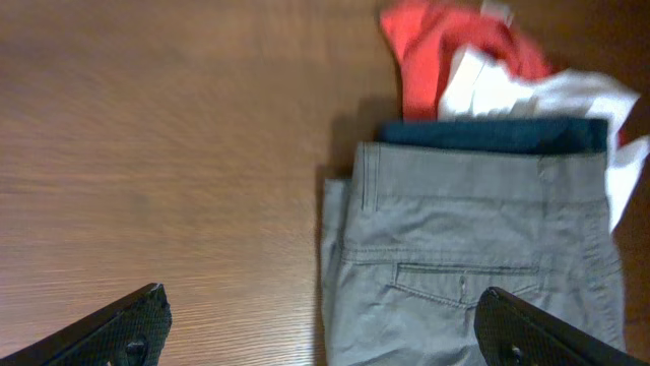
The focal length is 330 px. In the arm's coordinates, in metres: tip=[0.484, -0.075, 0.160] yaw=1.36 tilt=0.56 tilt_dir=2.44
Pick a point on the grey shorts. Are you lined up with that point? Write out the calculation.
Grey shorts: at (452, 223)
Going straight down, the gripper lands at: (260, 238)
Gap right in the image ≈ 0.148 m
Gap up in the image ≈ 0.013 m
Image right, in the arm's axes = (cos(yaw), sin(yaw)) = (cos(1.36), sin(1.36)) = (0.209, 0.978)
Image up, in the arm's axes = (-sin(yaw), cos(yaw)) = (-0.978, 0.209)
Move = gap right · image right + gap up · image up = 0.148 · (0.209, 0.978) + 0.013 · (-0.978, 0.209) = (0.018, 0.147) m
Goal = tip + move = (0.484, -0.075) + (0.018, 0.147) = (0.502, 0.072) m
Distance to move = √(0.018² + 0.147²) = 0.148 m
Lined up (within 0.02 m)? 0.148 ≥ 0.02, so no
